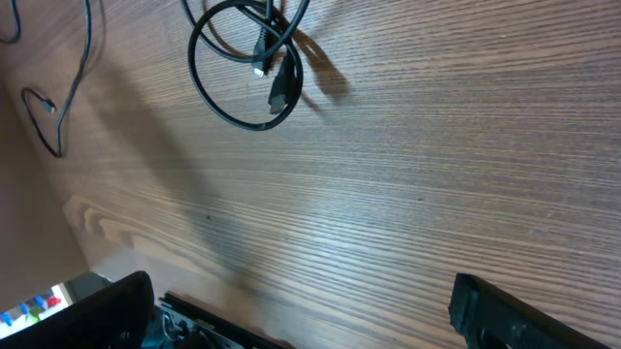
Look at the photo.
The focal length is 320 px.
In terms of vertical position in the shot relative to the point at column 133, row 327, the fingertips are further up.
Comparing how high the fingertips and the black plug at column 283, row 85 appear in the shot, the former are lower.
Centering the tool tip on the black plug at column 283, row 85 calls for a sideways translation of 1.9 centimetres to the left.
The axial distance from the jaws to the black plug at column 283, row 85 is 16.9 centimetres.
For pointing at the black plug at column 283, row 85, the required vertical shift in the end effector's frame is up.
